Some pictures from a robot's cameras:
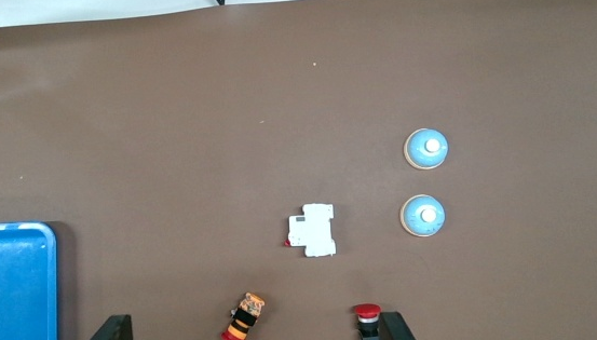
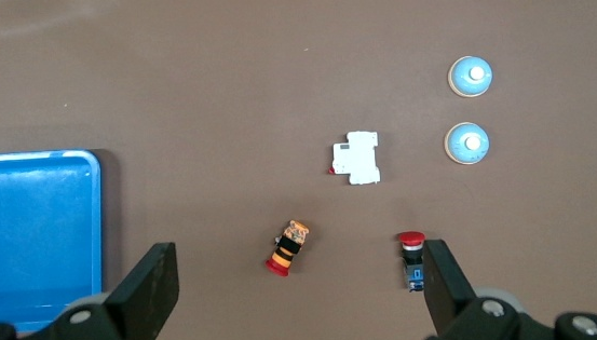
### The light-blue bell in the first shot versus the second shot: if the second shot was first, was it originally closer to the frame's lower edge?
no

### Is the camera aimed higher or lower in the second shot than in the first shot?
lower

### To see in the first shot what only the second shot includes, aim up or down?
down

